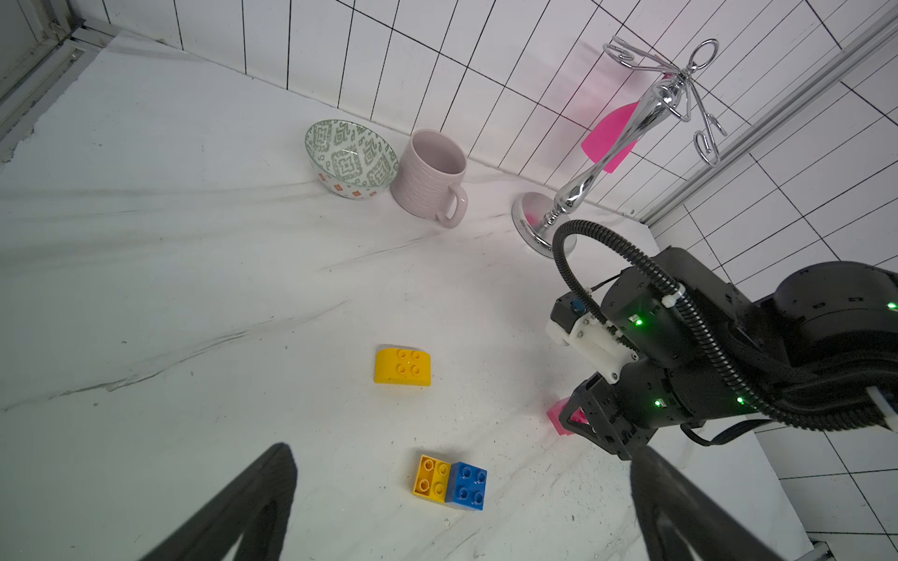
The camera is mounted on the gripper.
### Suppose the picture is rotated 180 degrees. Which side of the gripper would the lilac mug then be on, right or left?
Right

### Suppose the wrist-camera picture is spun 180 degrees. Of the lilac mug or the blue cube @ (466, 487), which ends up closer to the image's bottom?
The lilac mug

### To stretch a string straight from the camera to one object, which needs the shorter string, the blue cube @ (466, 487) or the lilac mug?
The blue cube

